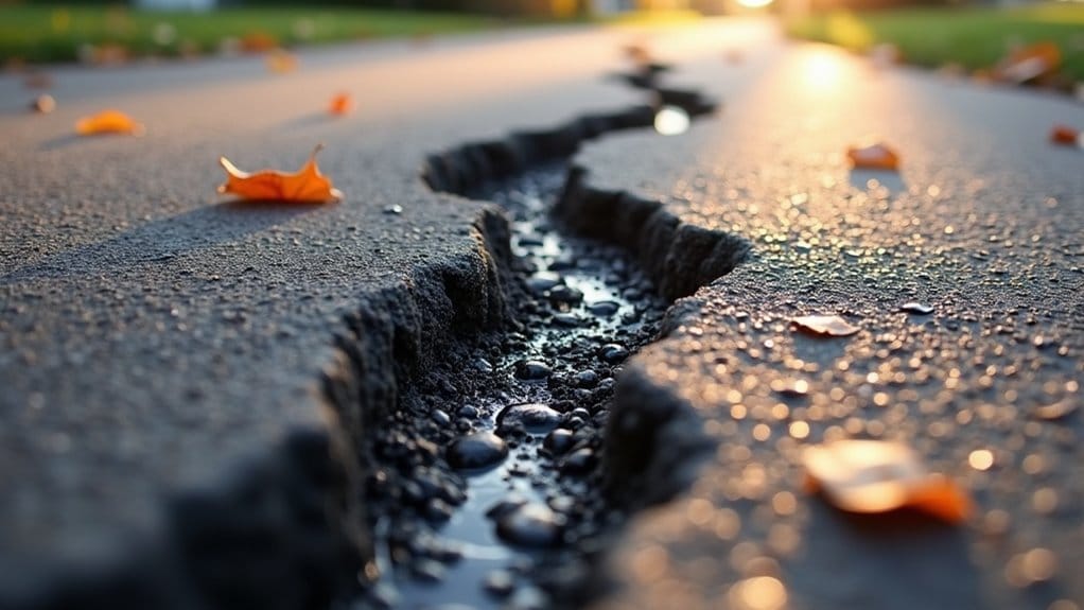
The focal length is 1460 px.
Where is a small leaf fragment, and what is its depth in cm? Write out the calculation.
Pixel: (880, 478)
Endpoints: (802, 459), (969, 503)
Span in the image = √((969 - 802)² + (503 - 459)²) = 173 px
Physical span ≈ 4.0 cm
Distance = focal length · physical span / span in the image = 1460 · 4.0 / 173 = 33.8 cm
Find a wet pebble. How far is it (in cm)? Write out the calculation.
Pixel: (530, 525)
Endpoints: (496, 525), (561, 525)
Span in the image = 561 - 496 = 65 px
Physical span ≈ 1.7 cm
Distance = focal length · physical span / span in the image = 1460 · 1.7 / 65 = 38.2 cm
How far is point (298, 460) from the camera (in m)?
0.343
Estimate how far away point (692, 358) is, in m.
0.408
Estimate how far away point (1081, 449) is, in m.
0.360
